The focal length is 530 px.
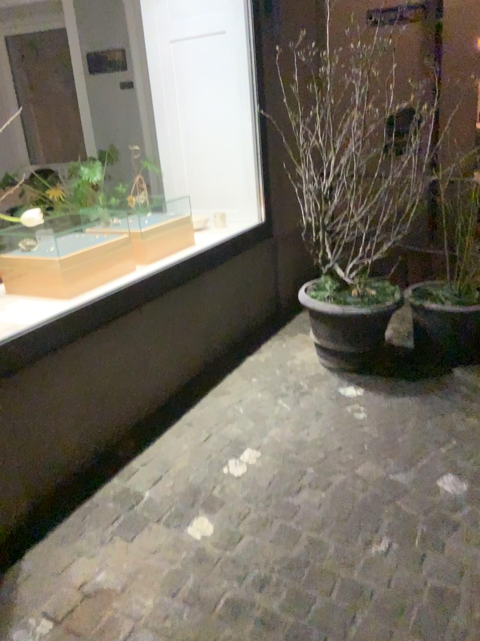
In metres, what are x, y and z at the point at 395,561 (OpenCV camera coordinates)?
(0.50, 0.79, 1.72)

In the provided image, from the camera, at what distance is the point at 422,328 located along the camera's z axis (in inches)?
115

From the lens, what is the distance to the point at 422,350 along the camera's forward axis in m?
2.96

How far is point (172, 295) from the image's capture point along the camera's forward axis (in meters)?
2.68

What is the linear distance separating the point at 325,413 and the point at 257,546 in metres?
0.90

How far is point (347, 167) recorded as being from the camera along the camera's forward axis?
9.13ft

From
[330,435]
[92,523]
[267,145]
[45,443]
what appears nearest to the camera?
[92,523]

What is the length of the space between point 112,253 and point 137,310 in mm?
361

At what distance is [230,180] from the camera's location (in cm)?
359

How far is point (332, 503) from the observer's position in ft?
6.48

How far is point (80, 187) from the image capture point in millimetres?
3369

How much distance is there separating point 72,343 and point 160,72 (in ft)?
7.52

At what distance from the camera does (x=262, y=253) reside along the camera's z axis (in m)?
3.54

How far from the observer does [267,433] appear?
239 centimetres

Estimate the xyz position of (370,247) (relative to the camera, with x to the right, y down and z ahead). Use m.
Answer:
(0.75, -0.37, 3.04)

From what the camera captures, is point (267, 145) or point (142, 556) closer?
point (142, 556)

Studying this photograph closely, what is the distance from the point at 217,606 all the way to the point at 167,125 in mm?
3067

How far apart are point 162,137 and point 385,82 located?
1.85 meters

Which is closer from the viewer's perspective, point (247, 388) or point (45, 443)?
point (45, 443)

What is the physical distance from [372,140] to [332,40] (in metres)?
0.51

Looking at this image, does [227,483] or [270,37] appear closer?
[227,483]

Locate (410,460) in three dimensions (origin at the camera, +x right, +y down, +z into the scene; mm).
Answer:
(709, 609, 2211)

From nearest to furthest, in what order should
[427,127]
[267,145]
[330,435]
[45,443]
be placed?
[45,443] < [330,435] < [427,127] < [267,145]
